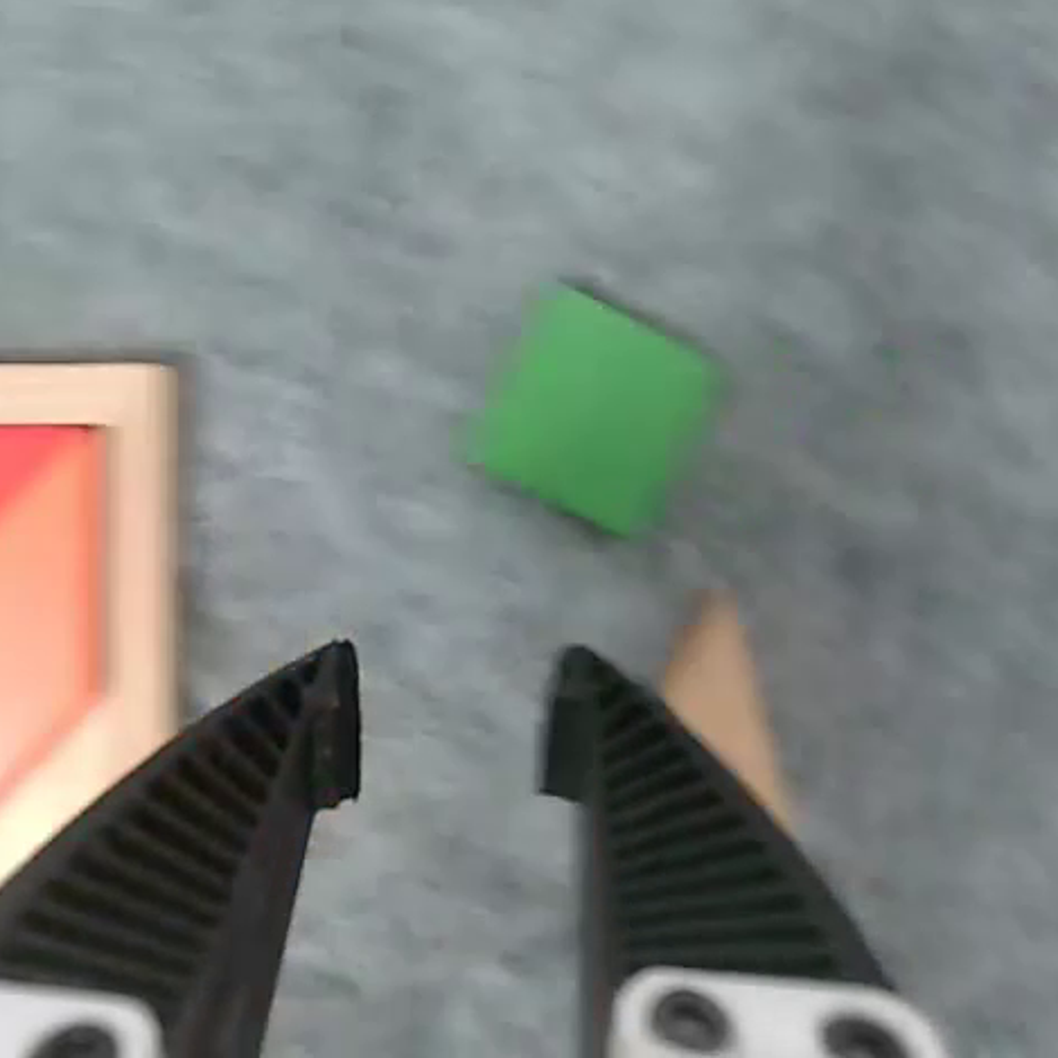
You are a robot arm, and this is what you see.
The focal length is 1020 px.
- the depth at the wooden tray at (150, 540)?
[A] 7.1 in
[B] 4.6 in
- A
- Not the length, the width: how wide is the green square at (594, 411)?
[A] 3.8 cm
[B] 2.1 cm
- A
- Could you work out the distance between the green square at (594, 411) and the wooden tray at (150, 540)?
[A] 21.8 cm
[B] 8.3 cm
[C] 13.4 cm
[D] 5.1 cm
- B
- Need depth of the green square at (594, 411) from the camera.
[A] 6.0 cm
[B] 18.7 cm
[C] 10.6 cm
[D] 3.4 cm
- B
